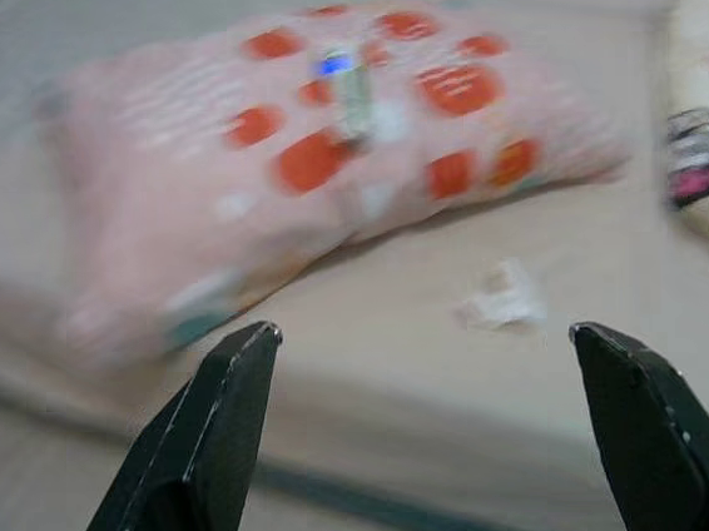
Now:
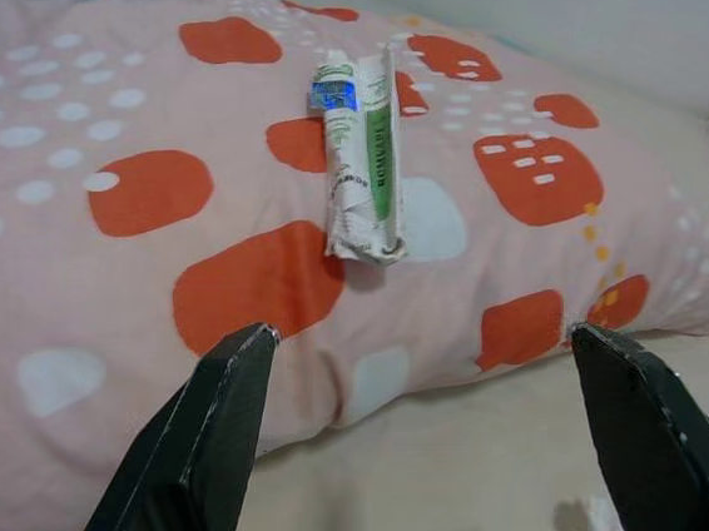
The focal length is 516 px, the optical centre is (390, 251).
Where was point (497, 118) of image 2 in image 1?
[434, 58]
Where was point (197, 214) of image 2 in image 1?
[277, 131]
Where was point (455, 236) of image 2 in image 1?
[405, 126]
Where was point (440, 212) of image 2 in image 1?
[395, 115]
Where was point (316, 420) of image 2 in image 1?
[346, 222]
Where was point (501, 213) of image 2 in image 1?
[432, 112]
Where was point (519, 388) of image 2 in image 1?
[473, 220]
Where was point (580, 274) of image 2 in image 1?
[484, 140]
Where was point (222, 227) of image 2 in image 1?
[289, 135]
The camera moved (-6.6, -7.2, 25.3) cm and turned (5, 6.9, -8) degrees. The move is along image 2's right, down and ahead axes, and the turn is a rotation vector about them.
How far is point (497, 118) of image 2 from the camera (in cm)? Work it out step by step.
Match in image 1: (434, 58)
Lens distortion: small
With the camera's turn undone = (434, 58) rotated by (-5, -6.9, 8) degrees = (394, 112)
Parallax in x = 394 - 497 = -103 px
Pixels from centre = 394 - 390 = 4 px
Depth = (focal length * move right - pixels from centre * move ahead) / parallax = (516 * (-6.6) - 4 * 25.3) / (-103) = (-3405.6 - 101.2) / (-103) = -3506.8 / (-103) = 34.0 cm
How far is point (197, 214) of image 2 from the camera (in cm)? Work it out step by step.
Match in image 1: (277, 131)
Lens distortion: small
With the camera's turn undone = (277, 131) rotated by (-5, -6.9, 8) degrees = (228, 155)
Parallax in y = 155 - 214 = -59 px
Pixels from centre = 155 - 251 = -96 px
Depth = (focal length * move down - pixels from centre * move ahead) / parallax = (516 * (-7.2) - (-96) * 25.3) / (-59) = (-3715.2 - (-2428.8)) / (-59) = -1286.4 / (-59) = 21.8 cm
